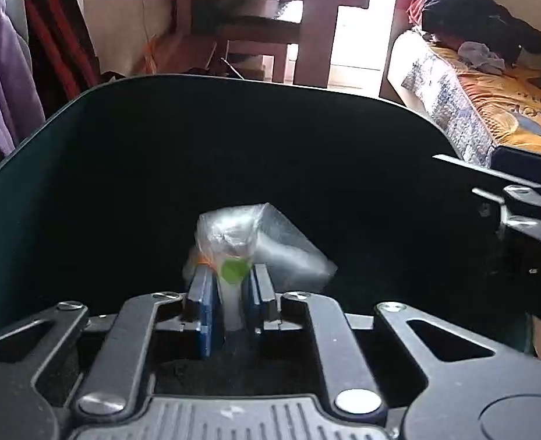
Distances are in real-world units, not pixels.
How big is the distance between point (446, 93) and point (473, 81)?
94mm

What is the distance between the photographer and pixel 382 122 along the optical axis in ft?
0.857

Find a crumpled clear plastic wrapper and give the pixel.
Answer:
[259,243]

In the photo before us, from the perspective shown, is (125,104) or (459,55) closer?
(125,104)

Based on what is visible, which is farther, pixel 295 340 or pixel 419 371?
pixel 295 340

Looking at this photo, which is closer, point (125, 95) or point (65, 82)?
point (125, 95)

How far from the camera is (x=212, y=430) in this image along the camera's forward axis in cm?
5.7

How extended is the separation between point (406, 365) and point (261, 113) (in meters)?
0.219

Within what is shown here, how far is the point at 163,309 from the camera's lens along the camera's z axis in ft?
0.326

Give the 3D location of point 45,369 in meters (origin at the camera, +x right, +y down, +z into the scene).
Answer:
(-0.039, 0.027, 0.066)

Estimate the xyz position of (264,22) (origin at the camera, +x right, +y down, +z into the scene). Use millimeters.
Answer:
(-12, -718, 1481)

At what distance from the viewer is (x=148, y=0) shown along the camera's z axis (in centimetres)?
128.8

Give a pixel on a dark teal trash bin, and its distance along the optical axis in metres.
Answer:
(3, 190), 0.171 metres

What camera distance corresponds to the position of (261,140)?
28.0cm

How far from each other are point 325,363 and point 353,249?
229 mm

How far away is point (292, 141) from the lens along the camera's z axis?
279 millimetres

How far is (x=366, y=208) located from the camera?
28.7cm

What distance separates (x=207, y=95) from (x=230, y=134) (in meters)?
0.030

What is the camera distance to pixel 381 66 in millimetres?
1838
